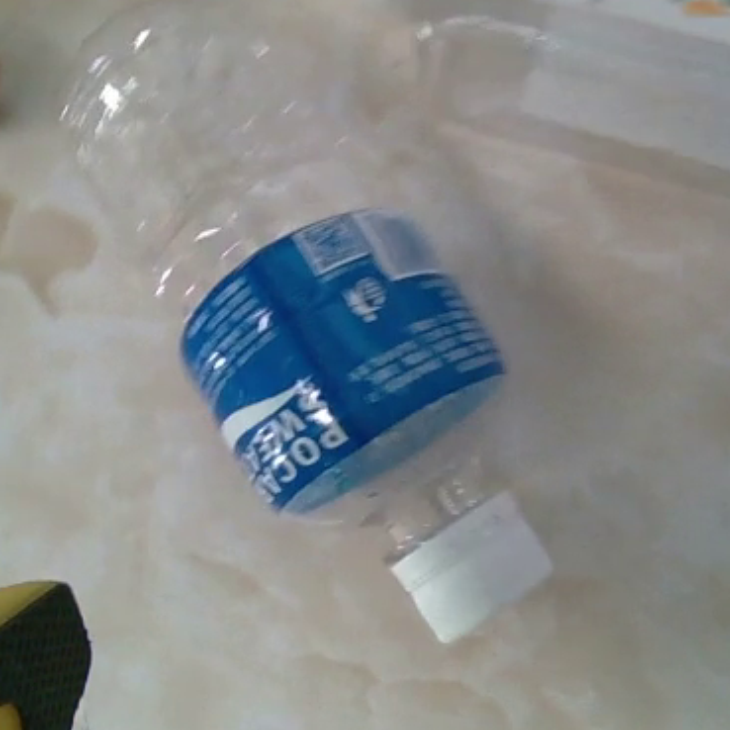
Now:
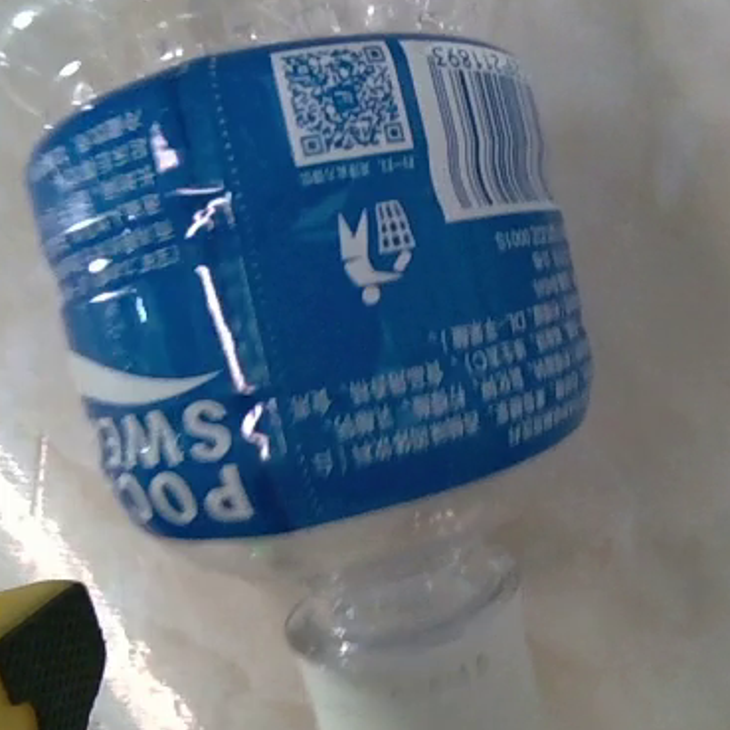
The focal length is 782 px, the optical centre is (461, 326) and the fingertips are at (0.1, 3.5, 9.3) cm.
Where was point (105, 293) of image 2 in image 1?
[243, 368]
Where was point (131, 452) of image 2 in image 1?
[277, 440]
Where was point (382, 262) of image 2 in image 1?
[371, 302]
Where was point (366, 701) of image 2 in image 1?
[436, 562]
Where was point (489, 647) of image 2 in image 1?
[502, 517]
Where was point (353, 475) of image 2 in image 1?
[389, 398]
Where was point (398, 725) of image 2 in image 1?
[461, 565]
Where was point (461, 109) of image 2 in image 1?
[386, 234]
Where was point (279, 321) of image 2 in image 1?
[332, 341]
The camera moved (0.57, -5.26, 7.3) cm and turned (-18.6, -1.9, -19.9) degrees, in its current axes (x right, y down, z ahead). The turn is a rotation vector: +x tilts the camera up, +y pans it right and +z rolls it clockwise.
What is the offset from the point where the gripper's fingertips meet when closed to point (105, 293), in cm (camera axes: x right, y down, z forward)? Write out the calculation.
Match in image 1: (243, 368)
Lens distortion: small
Corrected for the turn = (243, 368) rotated by (18.6, 1.9, 19.9) degrees = (304, 37)
Shift in y = 37 − 293 = -256 px
Pixels from centre = 37 − 326 = -289 px
Depth = (focal length × move down − pixels from centre × move ahead) / shift = (782 × (-5.26) − (-289) × 7.3) / (-256) = (-4113.32 − (-2109.7)) / (-256) = -2003.62 / (-256) = 7.8 cm
Right of the camera = (x − centre x) × depth / focal length = (105 − 461) × 7.8 / 782 = -3.6 cm
Down from the camera = (y − centre y) × depth / focal length = (293 − 326) × 7.8 / 782 = -0.3 cm
From the fingertips = (right, down, depth) − fingertips = (-3.6, -0.3, 7.8) − (0.1, 3.5, 9.3) = (-3.7, -3.8, -1.5) cm
Would closing now pinch that exact spot? no
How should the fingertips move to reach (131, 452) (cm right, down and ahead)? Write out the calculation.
Match in image 1: (277, 440)
Lens distortion: small
Corrected for the turn = (277, 440) rotated by (18.6, 1.9, 19.9) degrees = (317, 123)
Shift in y = 123 − 452 = -329 px
Pixels from centre = 123 − 326 = -203 px
Depth = (focal length × move down − pixels from centre × move ahead) / shift = (782 × (-5.26) − (-203) × 7.3) / (-329) = (-4113.32 − (-1481.9)) / (-329) = -2631.42 / (-329) = 8.0 cm
Right of the camera = (x − centre x) × depth / focal length = (131 − 461) × 8.0 / 782 = -3.4 cm
Down from the camera = (y − centre y) × depth / focal length = (452 − 326) × 8.0 / 782 = 1.3 cm
From the fingertips = (right, down, depth) − fingertips = (-3.4, 1.3, 8.0) − (0.1, 3.5, 9.3) = (-3.5, -2.2, -1.3) cm
Would closing now pinch that exact spot? no
